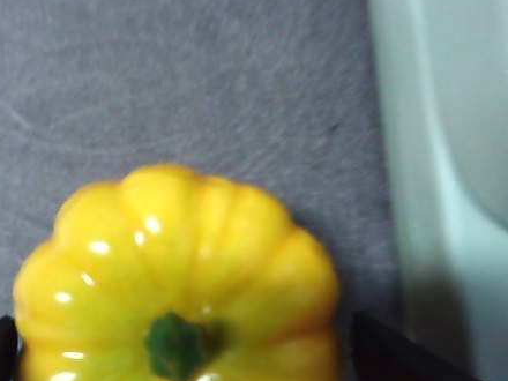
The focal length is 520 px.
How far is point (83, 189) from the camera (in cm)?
11.1
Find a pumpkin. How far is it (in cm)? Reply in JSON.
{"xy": [178, 330], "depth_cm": 9.1}
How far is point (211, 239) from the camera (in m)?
0.100
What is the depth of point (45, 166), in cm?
16.4
